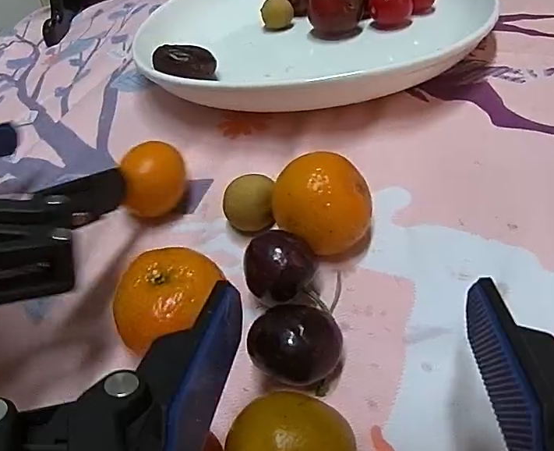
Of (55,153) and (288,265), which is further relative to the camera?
(55,153)

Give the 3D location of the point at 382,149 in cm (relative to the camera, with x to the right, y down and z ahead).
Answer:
(5.3, -3.8, 23.4)

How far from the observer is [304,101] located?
0.23 metres

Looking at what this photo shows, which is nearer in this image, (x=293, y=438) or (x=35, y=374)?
(x=293, y=438)

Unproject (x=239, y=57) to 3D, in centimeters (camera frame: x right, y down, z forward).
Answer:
(-2.8, -11.5, 31.9)

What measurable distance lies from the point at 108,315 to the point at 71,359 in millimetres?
26

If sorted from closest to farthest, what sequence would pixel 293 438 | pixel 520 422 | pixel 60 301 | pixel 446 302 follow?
pixel 520 422 → pixel 293 438 → pixel 446 302 → pixel 60 301

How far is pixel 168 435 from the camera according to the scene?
7.6 centimetres

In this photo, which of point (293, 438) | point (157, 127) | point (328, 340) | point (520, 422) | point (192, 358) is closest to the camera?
point (520, 422)

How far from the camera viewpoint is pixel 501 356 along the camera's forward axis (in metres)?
0.09

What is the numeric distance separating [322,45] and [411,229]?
6.69 inches

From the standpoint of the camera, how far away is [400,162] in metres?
0.23

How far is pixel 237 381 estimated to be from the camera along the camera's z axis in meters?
0.17

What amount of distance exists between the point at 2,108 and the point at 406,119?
0.35 m

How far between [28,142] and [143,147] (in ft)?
0.52

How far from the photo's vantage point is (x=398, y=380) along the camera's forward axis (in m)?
0.15

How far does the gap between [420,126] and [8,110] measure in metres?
0.34

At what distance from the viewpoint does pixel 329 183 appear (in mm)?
178

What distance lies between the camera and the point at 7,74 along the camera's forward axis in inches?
17.07

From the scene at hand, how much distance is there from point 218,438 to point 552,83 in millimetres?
258

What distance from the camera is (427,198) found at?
20.7 cm

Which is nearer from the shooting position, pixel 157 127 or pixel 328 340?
pixel 328 340

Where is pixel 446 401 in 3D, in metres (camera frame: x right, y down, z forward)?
(0.053, 0.059, 0.143)
